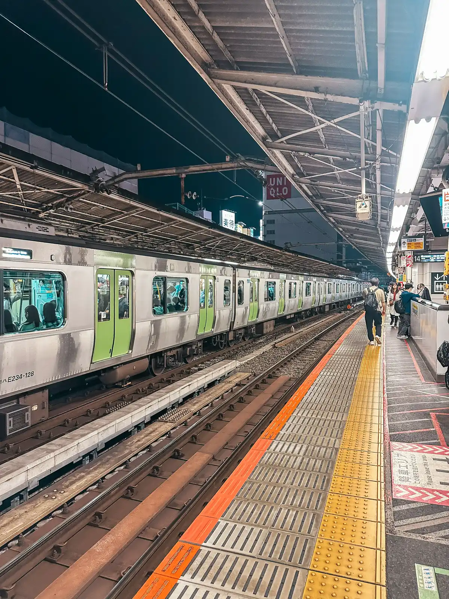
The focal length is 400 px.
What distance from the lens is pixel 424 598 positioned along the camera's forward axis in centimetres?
225

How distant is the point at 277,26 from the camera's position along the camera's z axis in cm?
422

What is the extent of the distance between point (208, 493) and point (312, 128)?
17.8 ft

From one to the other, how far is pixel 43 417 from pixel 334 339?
10761 millimetres

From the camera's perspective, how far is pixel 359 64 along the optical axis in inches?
177

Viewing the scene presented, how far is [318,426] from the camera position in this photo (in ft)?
16.6

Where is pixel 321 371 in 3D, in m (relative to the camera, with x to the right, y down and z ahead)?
(1.99, 1.47, 8.28)

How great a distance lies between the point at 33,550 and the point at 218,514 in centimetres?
139

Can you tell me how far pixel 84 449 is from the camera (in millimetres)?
5008

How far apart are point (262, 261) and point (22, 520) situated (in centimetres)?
1592

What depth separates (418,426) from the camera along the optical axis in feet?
15.8

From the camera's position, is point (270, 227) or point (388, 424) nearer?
point (388, 424)

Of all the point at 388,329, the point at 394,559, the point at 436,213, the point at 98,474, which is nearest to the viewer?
the point at 394,559

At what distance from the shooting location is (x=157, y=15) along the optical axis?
151 inches

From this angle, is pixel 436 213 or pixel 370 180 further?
pixel 436 213

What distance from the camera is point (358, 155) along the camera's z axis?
24.3 ft

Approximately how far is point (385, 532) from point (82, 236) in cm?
747

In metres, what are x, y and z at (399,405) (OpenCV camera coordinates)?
(2.46, 1.49, 5.70)

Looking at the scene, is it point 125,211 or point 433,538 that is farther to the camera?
point 125,211

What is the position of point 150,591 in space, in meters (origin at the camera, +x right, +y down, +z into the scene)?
(-0.44, 1.73, 2.41)

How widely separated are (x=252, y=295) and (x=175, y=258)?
19.1ft

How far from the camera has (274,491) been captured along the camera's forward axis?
3498 mm

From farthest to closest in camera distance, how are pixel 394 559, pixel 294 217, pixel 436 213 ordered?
pixel 294 217 > pixel 436 213 > pixel 394 559
